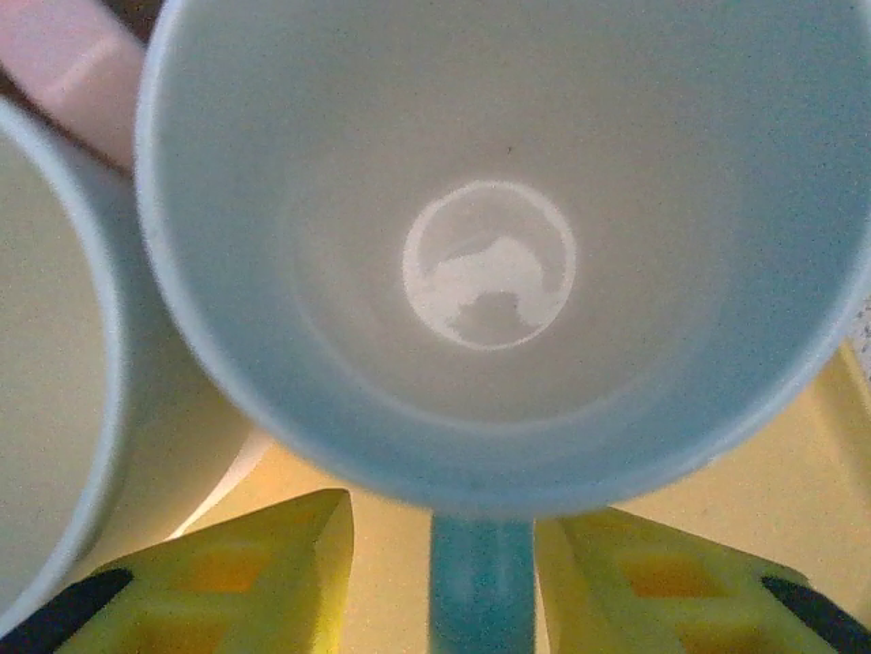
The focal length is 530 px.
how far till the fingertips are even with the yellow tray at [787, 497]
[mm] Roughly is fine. 44
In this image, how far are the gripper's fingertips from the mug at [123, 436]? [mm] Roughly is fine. 54
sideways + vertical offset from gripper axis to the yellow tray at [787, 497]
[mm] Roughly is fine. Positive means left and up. [-97, -37]
